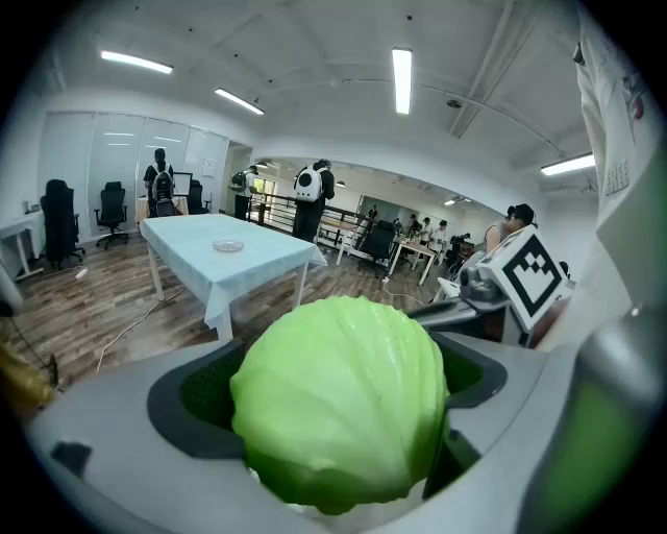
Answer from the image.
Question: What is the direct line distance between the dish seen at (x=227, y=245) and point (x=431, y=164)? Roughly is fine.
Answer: 4.1 meters

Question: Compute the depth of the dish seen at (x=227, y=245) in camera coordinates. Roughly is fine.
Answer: 0.7 meters

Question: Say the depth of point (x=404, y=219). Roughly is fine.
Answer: 5.0 meters

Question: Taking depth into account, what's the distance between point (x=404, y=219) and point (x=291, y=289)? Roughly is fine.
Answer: 4.7 meters

